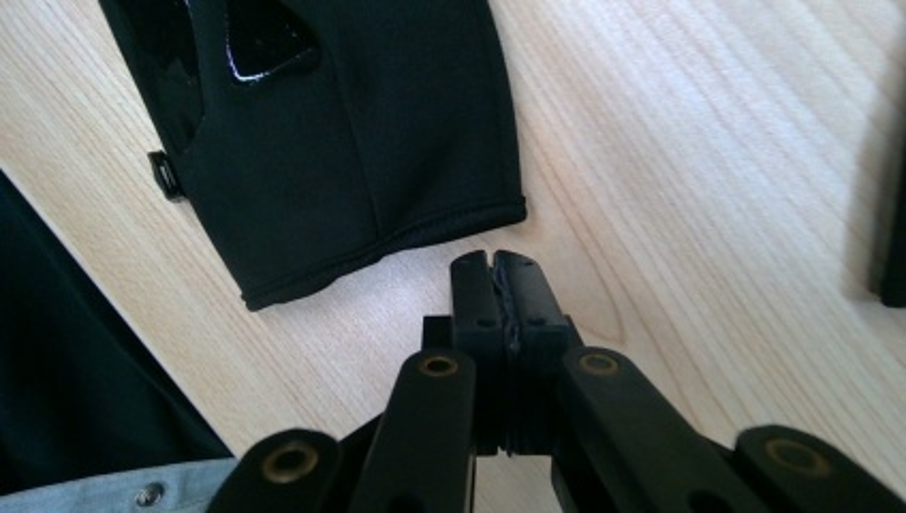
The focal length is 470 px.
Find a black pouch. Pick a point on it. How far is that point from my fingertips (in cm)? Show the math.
Where the fingertips would meet: pixel (488, 283), depth: about 11.2 cm
Black pouch: pixel (327, 105), depth: about 12.2 cm
Forward = object depth - fingertip depth = 12.2 - 11.2 = 1.0 cm
Right of the fingertips: about -4.2 cm
Down from the fingertips: about -4.6 cm
Total distance = sqrt(forward^2 + right^2 + down^2) = sqrt(1.0^2 + (-4.2)^2 + (-4.6)^2) = 6.3 cm
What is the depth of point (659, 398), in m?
0.062
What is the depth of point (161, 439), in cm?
20.3
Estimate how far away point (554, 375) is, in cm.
7.8
